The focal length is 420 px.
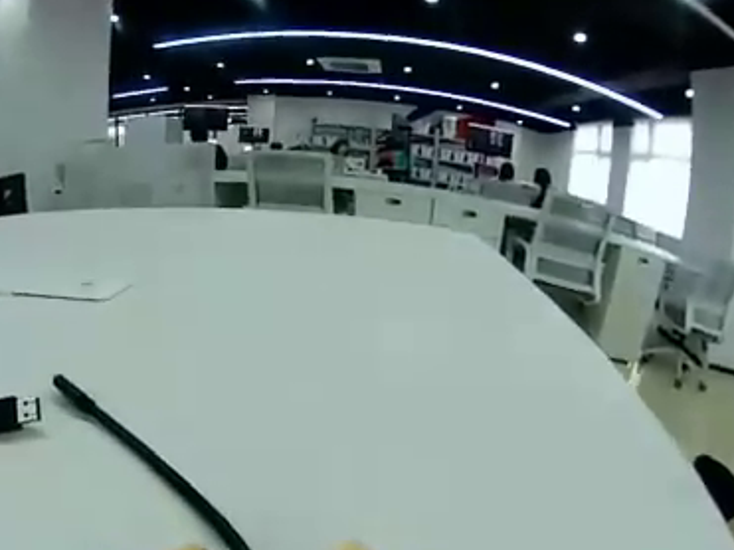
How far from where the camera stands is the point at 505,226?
94.35 inches

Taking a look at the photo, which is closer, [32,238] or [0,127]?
[32,238]

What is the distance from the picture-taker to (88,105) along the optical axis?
270.2cm

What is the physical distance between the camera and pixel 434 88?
610.3cm

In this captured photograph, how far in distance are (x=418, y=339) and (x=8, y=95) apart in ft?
10.60

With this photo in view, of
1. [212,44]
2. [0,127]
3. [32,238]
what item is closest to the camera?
[32,238]

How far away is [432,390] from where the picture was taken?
0.799ft

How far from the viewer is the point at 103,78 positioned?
9.289 feet

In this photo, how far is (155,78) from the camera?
5.45 metres

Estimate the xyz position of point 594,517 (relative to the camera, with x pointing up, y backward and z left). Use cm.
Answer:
(-10.1, -15.1, -11.5)

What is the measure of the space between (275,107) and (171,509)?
6.54 meters

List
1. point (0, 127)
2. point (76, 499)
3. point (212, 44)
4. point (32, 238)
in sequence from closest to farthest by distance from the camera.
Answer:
1. point (76, 499)
2. point (32, 238)
3. point (0, 127)
4. point (212, 44)

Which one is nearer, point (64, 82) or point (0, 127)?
point (0, 127)

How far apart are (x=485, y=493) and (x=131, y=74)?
6.91 m

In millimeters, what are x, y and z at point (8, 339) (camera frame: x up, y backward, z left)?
(-36, -226, 264)

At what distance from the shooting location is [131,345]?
24.5 cm

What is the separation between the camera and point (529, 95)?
618.9cm

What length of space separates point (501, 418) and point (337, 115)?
636.2cm

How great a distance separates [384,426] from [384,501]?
0.05 m

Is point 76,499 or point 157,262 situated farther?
point 157,262

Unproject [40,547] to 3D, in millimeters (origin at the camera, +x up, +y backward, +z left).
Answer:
(-92, -88, 109)

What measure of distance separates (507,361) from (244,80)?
21.506ft

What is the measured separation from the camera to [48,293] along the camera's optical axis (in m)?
0.32
